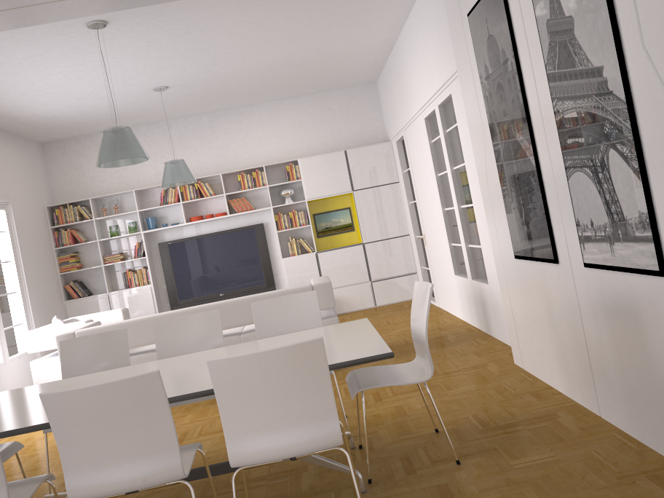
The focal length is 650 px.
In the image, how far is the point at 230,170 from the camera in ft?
33.6

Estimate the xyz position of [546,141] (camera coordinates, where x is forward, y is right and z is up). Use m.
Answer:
(3.65, 1.22, 0.61)

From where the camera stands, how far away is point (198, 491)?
12.4 ft

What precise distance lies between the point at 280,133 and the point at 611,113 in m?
7.80

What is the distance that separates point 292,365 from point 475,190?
12.3 ft

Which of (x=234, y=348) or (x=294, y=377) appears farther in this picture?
(x=234, y=348)

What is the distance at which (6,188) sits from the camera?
8.56m

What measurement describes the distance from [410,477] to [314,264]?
666 cm

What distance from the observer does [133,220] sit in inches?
397

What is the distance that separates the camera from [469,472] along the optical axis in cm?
331

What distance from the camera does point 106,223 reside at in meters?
10.1

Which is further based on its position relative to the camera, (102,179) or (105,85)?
(102,179)

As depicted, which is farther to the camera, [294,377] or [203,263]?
[203,263]

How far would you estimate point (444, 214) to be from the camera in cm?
744

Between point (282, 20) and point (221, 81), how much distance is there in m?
2.18

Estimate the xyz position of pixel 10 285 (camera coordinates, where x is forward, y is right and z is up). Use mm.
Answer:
(8286, -4104, -467)

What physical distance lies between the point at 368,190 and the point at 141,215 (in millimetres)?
3530

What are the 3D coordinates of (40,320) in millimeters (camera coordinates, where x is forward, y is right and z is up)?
(8867, -3976, -975)

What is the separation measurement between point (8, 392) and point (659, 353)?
3686 millimetres

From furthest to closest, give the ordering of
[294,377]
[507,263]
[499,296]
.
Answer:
1. [499,296]
2. [507,263]
3. [294,377]

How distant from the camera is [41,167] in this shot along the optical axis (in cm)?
989

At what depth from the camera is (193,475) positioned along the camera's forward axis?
3.60 m

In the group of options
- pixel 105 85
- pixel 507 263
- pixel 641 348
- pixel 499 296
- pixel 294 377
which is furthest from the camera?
pixel 105 85
